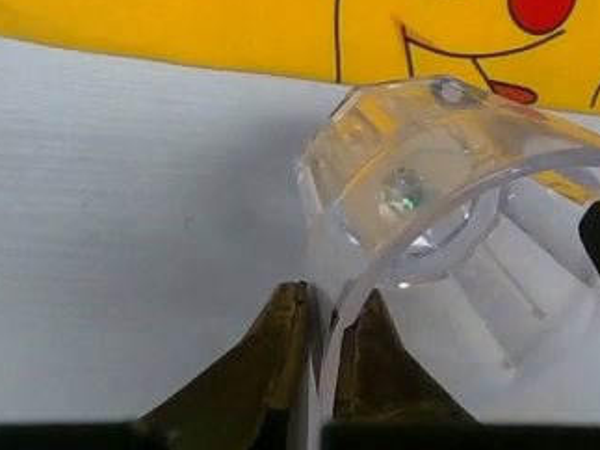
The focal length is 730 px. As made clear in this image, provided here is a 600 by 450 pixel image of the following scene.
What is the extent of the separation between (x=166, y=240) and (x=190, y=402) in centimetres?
22.8

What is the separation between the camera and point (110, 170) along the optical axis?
29.8 cm

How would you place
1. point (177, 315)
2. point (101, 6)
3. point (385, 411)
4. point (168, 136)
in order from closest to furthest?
point (385, 411) < point (101, 6) < point (168, 136) < point (177, 315)

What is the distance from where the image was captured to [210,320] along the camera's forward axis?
0.325 m

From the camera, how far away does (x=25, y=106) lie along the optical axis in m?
0.285

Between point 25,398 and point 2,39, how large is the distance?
0.148 metres

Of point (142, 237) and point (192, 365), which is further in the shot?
point (192, 365)

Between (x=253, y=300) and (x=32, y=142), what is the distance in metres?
0.112

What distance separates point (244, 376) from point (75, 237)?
0.224 meters

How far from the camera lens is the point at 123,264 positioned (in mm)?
310

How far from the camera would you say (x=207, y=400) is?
0.088 meters

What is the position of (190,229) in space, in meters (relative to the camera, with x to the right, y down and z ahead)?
(-0.045, 0.002, 0.312)

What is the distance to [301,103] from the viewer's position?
305 mm

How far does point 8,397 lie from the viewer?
0.317 metres

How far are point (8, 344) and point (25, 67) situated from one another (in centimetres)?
11.3

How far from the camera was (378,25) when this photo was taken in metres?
0.301

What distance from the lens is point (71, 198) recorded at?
0.978ft

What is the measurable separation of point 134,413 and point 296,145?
0.139 meters

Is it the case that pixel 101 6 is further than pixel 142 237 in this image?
No

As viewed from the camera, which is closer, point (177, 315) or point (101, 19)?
point (101, 19)

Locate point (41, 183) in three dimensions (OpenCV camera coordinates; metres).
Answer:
(-0.101, -0.016, 0.294)

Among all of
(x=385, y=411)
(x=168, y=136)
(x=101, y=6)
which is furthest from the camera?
(x=168, y=136)

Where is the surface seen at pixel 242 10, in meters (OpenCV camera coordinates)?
(-0.022, -0.084, 0.289)
